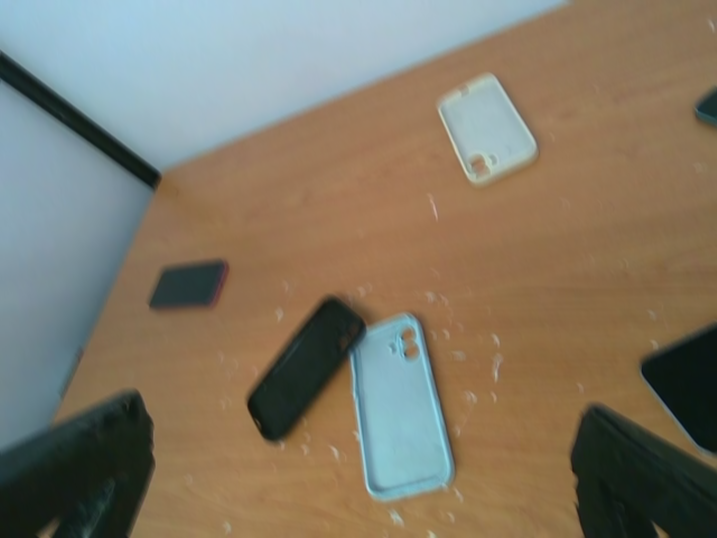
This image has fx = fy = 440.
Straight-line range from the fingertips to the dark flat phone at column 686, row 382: 291 mm.
